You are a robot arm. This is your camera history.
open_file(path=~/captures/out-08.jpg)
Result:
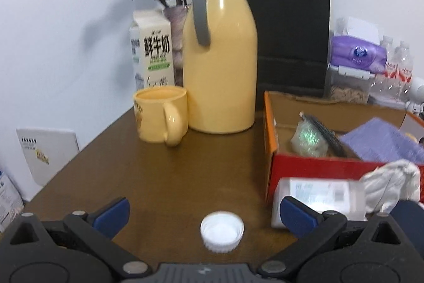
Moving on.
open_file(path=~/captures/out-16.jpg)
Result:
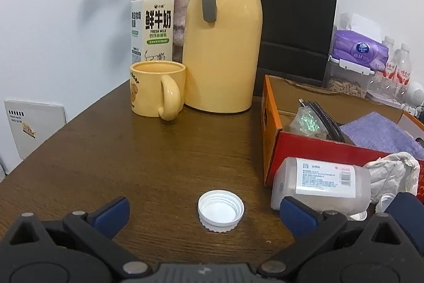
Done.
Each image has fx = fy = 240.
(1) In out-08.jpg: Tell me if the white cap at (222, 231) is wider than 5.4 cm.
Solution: No
